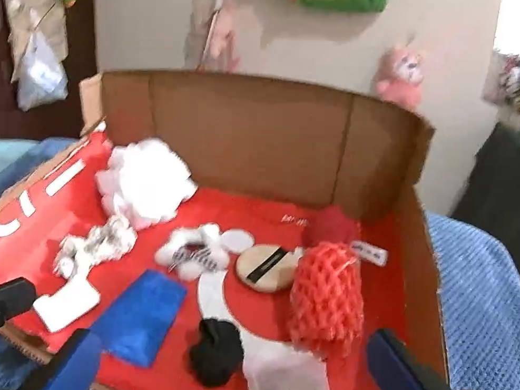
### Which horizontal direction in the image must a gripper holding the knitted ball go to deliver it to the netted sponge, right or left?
right

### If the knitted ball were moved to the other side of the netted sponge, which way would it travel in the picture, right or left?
right

